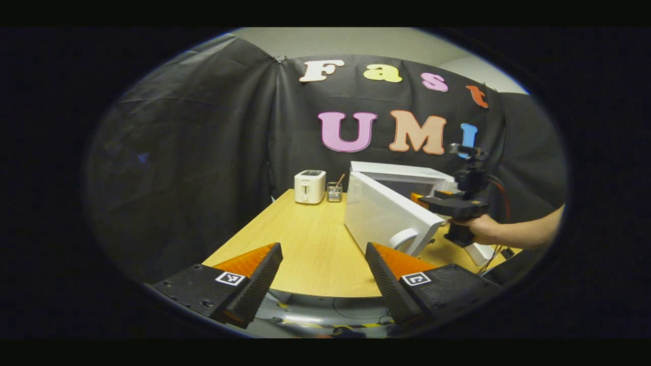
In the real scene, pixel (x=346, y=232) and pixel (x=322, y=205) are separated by 0.265 metres, point to point.
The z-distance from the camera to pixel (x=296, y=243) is 0.471 metres.
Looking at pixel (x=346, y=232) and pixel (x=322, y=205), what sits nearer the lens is pixel (x=346, y=232).
